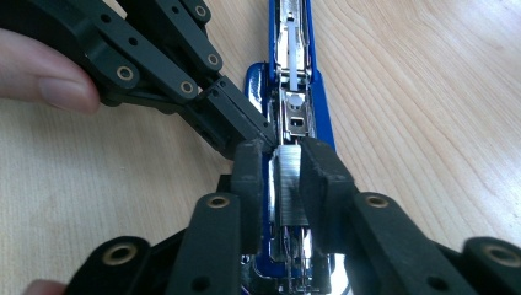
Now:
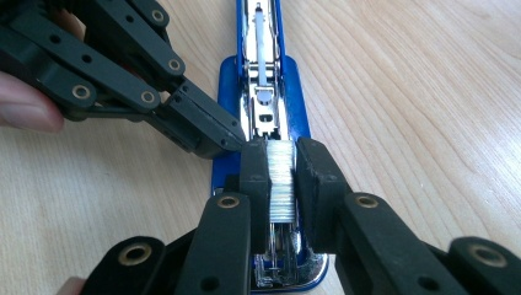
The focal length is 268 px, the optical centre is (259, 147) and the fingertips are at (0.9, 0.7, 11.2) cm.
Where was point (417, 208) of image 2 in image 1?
[439, 227]
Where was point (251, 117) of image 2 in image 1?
[281, 120]
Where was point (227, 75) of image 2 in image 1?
[253, 81]
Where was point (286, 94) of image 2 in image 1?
[313, 102]
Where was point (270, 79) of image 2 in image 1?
[300, 86]
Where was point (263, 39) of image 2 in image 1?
[294, 47]
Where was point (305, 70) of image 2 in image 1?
[328, 83]
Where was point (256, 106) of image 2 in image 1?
[286, 110]
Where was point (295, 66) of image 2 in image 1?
[320, 77]
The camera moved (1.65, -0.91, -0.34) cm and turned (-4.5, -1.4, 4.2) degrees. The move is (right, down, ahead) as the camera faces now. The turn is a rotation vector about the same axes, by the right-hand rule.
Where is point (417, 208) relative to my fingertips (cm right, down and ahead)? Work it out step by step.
In image 1: (439, 227)
Lens distortion: small
With the camera's turn undone = (439, 227) rotated by (4.5, 1.4, -4.2) degrees = (450, 192)
Parallax in x = 450 - 417 = 33 px
Pixels from centre = 450 - 259 = 191 px
Depth = (focal length * move right - pixels from centre * move ahead) / parallax = (268 * 1.65 - 191 * (-0.34)) / 33 = (442.2 - (-64.94)) / 33 = 507.14 / 33 = 15.4 cm
Right of the camera = (x - centre x) * depth / focal length = (417 - 259) * 15.4 / 268 = 9.1 cm
Down from the camera = (y - centre y) * depth / focal length = (208 - 147) * 15.4 / 268 = 3.5 cm
From the fingertips = (right, down, depth) - fingertips = (9.1, 3.5, 15.4) - (0.9, 0.7, 11.2) = (8.2, 2.8, 4.2) cm
If I closed now, would that point be between the fingertips? no
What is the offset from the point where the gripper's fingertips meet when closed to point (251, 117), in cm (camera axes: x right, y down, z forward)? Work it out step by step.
In image 1: (281, 120)
Lens distortion: small
With the camera's turn undone = (281, 120) rotated by (4.5, 1.4, -4.2) degrees = (285, 97)
Parallax in x = 285 - 251 = 34 px
Pixels from centre = 285 - 259 = 26 px
Depth = (focal length * move right - pixels from centre * move ahead) / parallax = (268 * 1.65 - 26 * (-0.34)) / 34 = (442.2 - (-8.84)) / 34 = 451.04 / 34 = 13.3 cm
Right of the camera = (x - centre x) * depth / focal length = (251 - 259) * 13.3 / 268 = -0.4 cm
Down from the camera = (y - centre y) * depth / focal length = (117 - 147) * 13.3 / 268 = -1.5 cm
From the fingertips = (right, down, depth) - fingertips = (-0.4, -1.5, 13.3) - (0.9, 0.7, 11.2) = (-1.3, -2.2, 2.1) cm
If I closed now, would that point be between the fingertips? no
